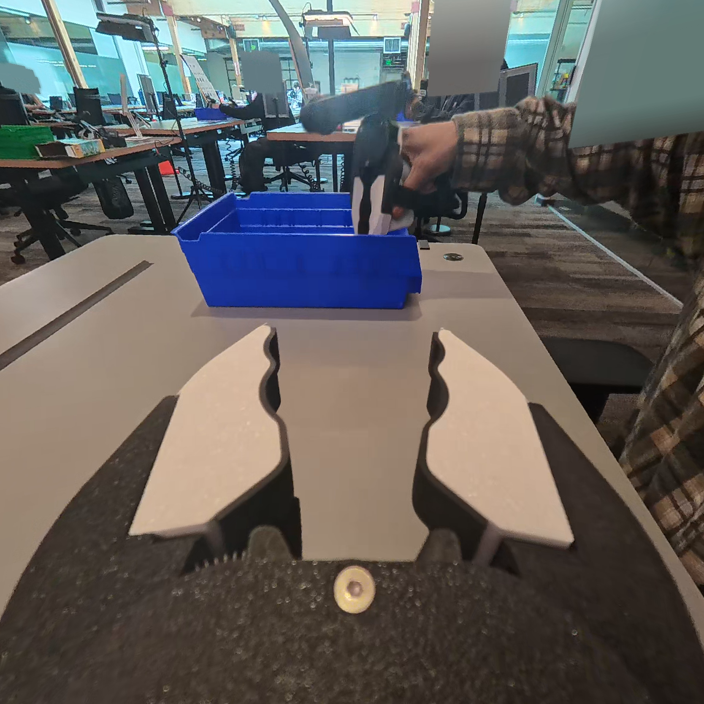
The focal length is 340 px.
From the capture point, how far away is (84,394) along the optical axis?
0.33 m

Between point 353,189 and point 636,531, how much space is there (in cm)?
46.5

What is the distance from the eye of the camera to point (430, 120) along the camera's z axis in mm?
1633

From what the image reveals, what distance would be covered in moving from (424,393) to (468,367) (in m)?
0.23

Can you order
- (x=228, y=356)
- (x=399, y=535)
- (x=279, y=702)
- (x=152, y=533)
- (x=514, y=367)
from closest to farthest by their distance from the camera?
(x=279, y=702) < (x=152, y=533) < (x=228, y=356) < (x=399, y=535) < (x=514, y=367)

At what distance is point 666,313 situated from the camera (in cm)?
188.9

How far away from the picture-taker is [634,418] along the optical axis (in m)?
0.33

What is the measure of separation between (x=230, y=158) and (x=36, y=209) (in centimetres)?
312.4

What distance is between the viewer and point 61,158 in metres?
1.78

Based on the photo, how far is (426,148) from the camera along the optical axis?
39.7 cm

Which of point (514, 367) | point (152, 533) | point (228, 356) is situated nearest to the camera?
point (152, 533)

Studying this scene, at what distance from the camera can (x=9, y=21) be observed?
5020mm

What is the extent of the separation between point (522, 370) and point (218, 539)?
1.151ft

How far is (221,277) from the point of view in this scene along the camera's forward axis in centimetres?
42.7

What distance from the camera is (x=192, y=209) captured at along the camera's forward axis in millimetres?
3626

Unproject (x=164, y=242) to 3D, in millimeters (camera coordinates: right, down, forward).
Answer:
(-366, -215, 675)

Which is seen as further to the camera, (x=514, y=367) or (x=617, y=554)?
(x=514, y=367)

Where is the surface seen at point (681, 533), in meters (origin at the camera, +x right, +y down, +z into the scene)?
(0.211, 0.116, 0.212)

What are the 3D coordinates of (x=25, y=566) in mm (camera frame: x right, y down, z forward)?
(-196, 129, 207)

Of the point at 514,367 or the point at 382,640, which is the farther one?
the point at 514,367

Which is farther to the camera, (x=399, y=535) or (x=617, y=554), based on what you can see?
(x=399, y=535)

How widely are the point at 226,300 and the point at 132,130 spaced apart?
3.15 metres

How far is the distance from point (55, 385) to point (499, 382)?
0.41 m
